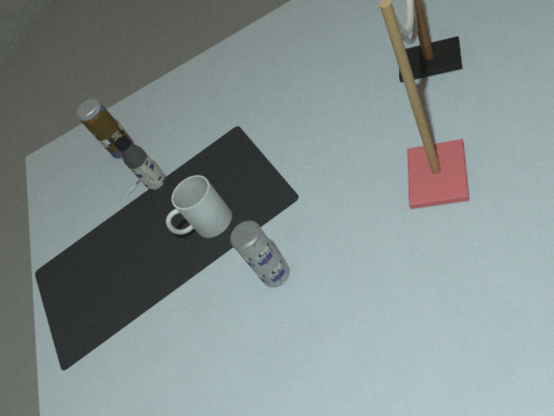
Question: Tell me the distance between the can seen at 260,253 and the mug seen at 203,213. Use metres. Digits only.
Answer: 0.19

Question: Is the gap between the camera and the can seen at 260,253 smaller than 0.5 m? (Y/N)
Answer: N

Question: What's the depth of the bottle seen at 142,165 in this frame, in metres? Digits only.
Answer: 1.24

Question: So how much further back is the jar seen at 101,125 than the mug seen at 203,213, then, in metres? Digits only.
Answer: 0.23

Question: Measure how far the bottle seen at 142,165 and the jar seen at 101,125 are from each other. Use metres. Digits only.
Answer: 0.19

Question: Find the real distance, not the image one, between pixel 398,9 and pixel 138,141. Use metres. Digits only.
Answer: 0.67

